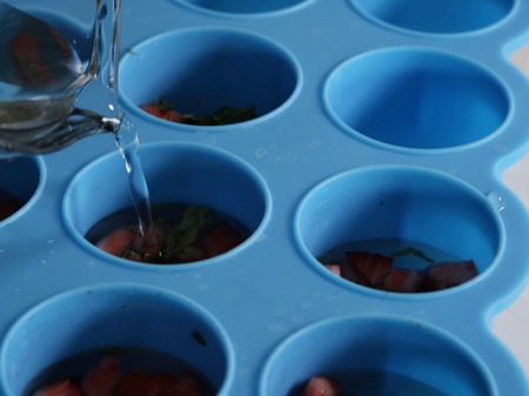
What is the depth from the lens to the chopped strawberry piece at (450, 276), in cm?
75.7
